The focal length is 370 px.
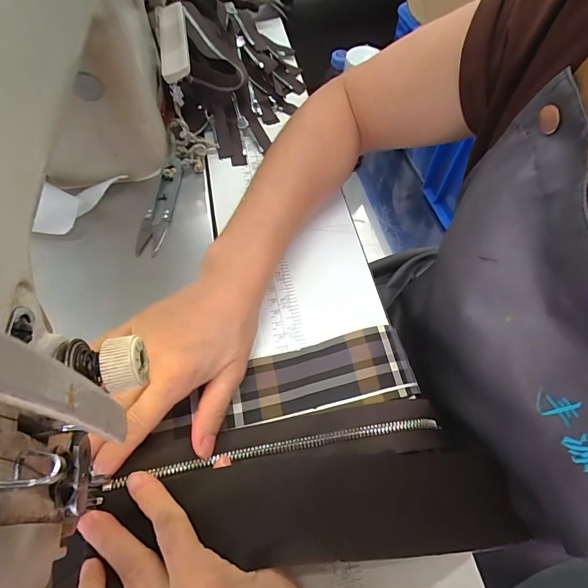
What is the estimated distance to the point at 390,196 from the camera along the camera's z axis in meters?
0.689

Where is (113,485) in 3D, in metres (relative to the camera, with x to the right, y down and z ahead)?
(-0.109, 0.116, 0.223)

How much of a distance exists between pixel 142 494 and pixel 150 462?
0.020m

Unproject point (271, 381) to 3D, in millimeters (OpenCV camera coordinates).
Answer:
(-15, 61, 259)

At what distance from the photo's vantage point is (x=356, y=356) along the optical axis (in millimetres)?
260

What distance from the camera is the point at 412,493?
21.8cm

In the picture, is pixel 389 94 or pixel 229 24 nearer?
pixel 389 94

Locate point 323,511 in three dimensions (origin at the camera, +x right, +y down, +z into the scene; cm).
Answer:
(1.6, 12.1, 20.4)

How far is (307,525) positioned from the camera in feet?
0.652

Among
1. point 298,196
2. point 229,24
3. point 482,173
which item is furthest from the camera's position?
point 229,24

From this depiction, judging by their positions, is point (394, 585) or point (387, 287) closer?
point (394, 585)

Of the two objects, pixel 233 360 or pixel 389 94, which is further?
pixel 389 94

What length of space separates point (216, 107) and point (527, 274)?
322 mm

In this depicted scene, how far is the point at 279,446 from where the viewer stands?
236 millimetres

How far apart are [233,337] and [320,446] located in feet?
0.295

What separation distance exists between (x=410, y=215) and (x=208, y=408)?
0.562 metres

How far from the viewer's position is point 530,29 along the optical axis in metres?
0.204

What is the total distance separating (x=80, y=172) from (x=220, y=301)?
7.72 inches

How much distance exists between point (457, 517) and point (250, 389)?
0.490 ft

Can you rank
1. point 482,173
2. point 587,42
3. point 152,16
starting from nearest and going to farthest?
point 587,42 → point 482,173 → point 152,16

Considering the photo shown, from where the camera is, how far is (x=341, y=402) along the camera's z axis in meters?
0.246

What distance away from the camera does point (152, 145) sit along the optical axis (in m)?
0.330

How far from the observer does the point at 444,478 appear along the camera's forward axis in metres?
0.231
